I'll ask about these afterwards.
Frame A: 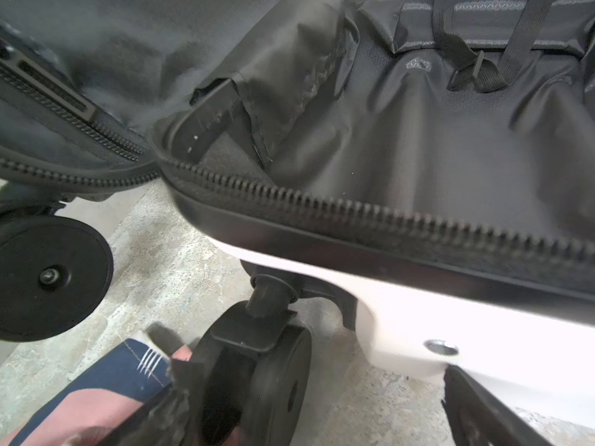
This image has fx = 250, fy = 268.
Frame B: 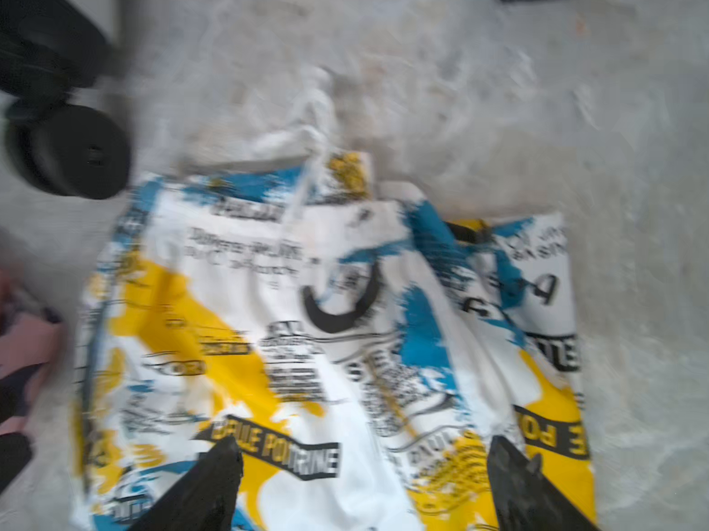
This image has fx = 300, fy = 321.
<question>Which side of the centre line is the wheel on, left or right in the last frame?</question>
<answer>left</answer>
